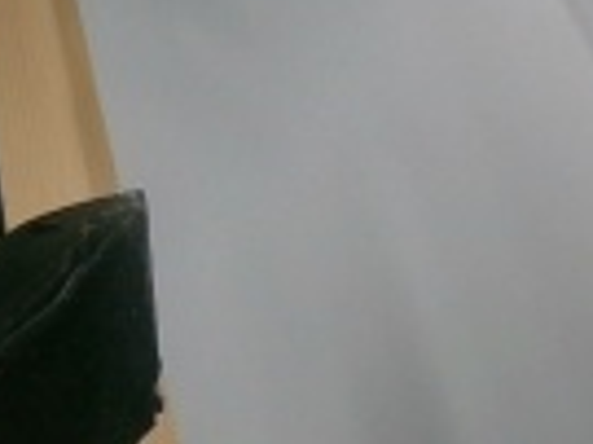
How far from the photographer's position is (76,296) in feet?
0.247

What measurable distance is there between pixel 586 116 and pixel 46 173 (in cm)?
15.6

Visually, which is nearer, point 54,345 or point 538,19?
point 54,345

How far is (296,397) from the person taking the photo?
0.237 metres

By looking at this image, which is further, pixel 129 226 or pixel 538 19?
pixel 538 19

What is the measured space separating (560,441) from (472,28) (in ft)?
0.421

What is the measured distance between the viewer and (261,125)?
27.5 cm

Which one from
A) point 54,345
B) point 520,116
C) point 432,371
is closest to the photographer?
point 54,345

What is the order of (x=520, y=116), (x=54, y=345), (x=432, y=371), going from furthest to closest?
1. (x=520, y=116)
2. (x=432, y=371)
3. (x=54, y=345)

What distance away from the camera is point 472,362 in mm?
237

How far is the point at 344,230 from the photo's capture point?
25.8 centimetres

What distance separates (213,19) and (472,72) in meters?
0.080

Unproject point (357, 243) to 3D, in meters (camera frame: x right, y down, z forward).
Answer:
(0.017, 0.006, 0.255)

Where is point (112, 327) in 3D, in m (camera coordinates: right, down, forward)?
(-0.015, 0.009, 0.081)

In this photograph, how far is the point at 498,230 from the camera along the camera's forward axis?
0.833ft

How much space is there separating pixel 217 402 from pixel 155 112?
8.8 centimetres

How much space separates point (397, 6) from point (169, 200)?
0.304 ft

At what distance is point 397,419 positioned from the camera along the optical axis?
0.761 ft

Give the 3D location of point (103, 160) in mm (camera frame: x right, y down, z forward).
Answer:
(-53, -17, 279)

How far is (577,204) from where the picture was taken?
0.256 meters

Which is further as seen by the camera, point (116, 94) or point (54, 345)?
point (116, 94)

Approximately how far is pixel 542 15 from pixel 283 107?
0.281 ft

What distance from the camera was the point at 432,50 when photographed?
11.16 inches
